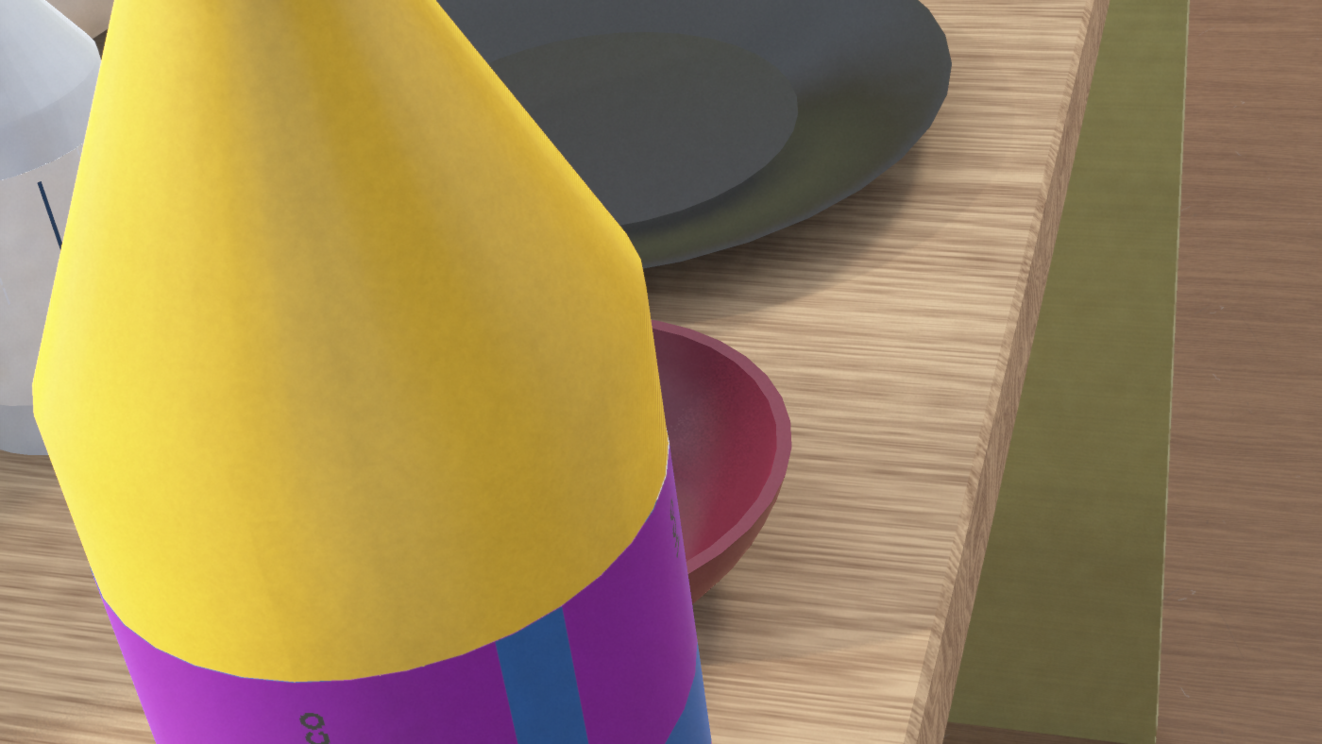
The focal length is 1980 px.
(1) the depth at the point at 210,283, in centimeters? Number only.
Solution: 19.3
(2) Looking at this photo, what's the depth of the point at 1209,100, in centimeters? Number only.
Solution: 198.3
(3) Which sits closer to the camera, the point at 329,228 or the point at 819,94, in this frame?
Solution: point at 329,228
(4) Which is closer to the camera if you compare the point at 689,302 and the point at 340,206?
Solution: point at 340,206
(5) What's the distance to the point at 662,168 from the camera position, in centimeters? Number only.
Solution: 54.8
